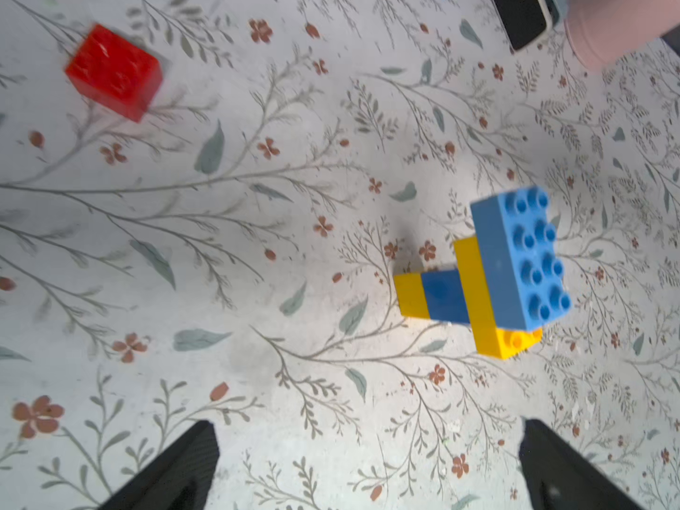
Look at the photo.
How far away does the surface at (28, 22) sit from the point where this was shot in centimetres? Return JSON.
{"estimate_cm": 18.6}
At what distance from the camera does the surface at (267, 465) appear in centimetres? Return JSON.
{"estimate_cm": 20.5}
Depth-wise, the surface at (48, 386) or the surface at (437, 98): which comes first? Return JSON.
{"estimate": "surface at (48, 386)"}
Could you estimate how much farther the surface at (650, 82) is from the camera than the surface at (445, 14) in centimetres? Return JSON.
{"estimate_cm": 13.3}
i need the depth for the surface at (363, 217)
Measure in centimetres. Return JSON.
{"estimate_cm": 24.5}
